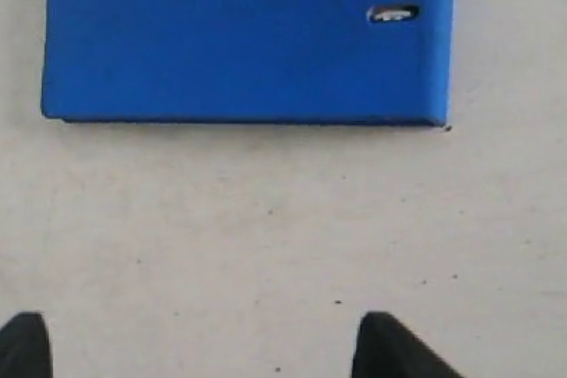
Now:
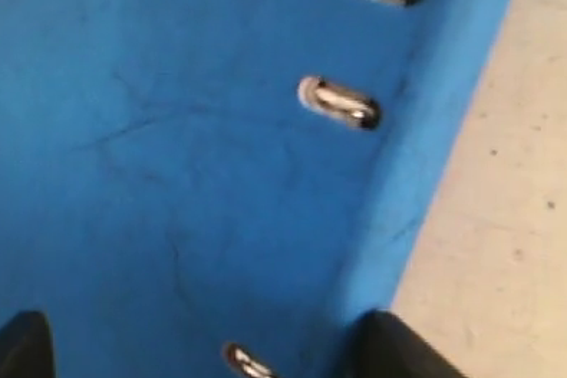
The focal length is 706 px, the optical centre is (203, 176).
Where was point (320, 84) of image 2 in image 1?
out of view
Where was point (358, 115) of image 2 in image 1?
out of view
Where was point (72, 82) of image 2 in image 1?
out of view
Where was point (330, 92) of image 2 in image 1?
out of view
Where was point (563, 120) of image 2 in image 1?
out of view
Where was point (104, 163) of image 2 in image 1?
out of view
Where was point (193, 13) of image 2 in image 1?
out of view
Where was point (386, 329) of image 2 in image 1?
on the gripper
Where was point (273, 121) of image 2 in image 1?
out of view
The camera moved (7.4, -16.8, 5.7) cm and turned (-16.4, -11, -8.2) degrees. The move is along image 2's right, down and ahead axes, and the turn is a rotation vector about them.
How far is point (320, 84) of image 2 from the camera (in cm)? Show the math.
Match in image 1: out of view, so can't triangulate
Estimated depth ≈ 10.6 cm
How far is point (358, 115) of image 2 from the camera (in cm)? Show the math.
Match in image 1: out of view, so can't triangulate
Estimated depth ≈ 10.3 cm
